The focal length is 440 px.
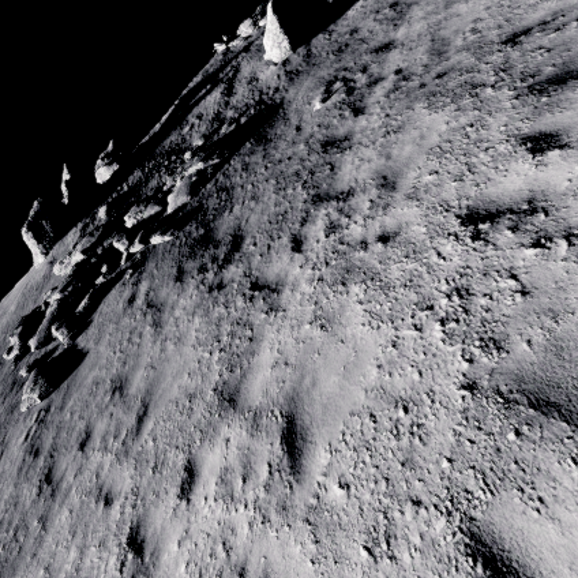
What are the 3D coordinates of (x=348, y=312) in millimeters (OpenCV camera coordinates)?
(714, 272, 5491)

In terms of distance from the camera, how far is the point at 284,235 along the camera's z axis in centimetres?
846

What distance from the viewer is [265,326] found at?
6913 millimetres

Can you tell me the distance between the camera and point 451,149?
601cm

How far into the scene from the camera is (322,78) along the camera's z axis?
13.4m

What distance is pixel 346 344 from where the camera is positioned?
16.8 ft

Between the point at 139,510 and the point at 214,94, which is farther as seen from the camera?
the point at 214,94

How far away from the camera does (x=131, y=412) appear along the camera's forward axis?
823 centimetres

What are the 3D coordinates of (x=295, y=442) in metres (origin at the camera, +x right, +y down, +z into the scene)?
(0.05, 1.59, 4.75)

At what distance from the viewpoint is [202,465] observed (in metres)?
5.86

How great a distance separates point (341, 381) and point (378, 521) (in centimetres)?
152

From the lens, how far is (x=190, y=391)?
7223 mm

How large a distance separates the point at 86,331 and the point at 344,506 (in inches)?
432

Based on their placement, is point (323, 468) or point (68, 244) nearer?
point (323, 468)

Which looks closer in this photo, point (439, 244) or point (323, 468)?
point (323, 468)

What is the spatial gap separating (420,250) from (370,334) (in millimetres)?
1176

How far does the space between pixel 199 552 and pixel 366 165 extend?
20.7 feet

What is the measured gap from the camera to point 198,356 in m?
7.79

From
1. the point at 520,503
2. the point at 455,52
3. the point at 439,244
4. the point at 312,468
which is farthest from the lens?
the point at 455,52

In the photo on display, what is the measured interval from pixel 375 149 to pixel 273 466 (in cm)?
574

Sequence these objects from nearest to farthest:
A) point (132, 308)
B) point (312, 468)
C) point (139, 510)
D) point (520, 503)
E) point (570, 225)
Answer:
point (520, 503), point (570, 225), point (312, 468), point (139, 510), point (132, 308)

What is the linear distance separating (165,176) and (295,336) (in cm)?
1342

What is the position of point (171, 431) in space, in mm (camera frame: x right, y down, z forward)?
(-1854, 2185, 6876)
